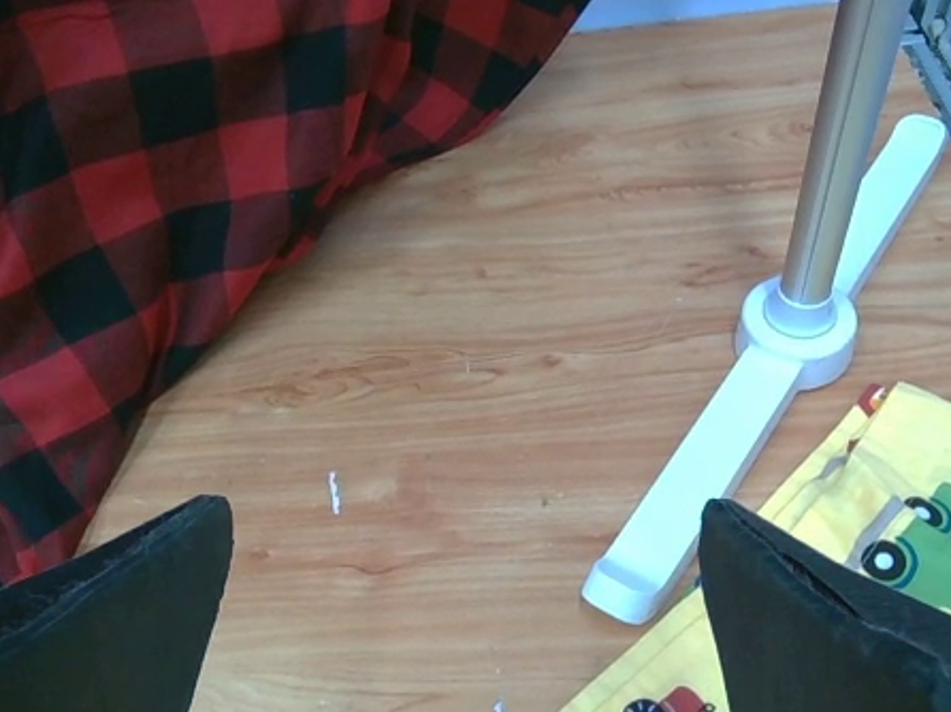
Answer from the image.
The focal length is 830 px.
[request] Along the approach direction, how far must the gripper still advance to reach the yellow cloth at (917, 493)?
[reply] approximately 13.0 cm
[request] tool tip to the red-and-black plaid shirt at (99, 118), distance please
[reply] approximately 35.3 cm
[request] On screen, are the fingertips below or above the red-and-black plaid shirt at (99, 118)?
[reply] below
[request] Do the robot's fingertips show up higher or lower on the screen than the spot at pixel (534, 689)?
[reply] higher
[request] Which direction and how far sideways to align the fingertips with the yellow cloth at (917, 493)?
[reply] right by 19.5 cm
